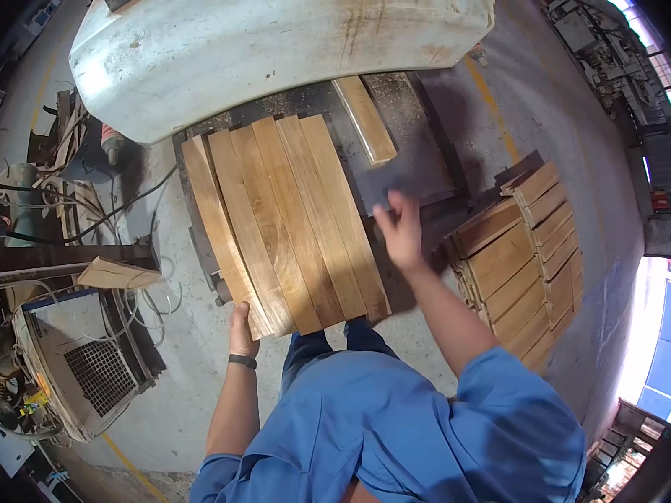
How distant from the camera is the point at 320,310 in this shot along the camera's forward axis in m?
0.531

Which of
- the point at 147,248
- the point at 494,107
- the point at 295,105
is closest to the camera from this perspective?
the point at 295,105

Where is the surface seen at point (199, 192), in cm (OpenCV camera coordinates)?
(-28.6, -12.6, 48.1)

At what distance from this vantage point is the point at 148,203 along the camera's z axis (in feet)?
4.020

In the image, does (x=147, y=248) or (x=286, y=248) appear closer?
(x=286, y=248)

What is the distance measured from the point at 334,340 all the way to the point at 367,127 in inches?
46.20

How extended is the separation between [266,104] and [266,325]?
52.3 centimetres

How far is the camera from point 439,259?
137.4 cm

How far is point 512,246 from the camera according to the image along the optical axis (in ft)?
3.944

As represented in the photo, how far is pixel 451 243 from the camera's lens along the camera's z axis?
126.9cm

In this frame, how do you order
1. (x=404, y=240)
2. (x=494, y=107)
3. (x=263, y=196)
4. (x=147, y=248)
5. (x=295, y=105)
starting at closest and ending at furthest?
(x=404, y=240)
(x=263, y=196)
(x=295, y=105)
(x=147, y=248)
(x=494, y=107)

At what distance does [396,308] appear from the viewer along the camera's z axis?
60.40 inches

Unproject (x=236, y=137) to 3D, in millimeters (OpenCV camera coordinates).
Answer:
(-213, -249, 489)

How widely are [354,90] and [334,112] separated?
0.249 ft

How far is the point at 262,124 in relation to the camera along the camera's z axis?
49.7cm

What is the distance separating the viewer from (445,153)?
0.610 m

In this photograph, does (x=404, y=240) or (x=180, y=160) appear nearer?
(x=404, y=240)

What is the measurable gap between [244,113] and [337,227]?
1.219ft

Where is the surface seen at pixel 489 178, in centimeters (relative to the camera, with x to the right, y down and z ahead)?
(110.1, -53.8, 157.3)

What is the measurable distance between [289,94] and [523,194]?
1327 mm

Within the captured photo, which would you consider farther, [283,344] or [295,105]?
[283,344]

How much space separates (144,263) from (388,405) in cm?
147.4

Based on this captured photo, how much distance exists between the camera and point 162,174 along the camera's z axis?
1284 mm
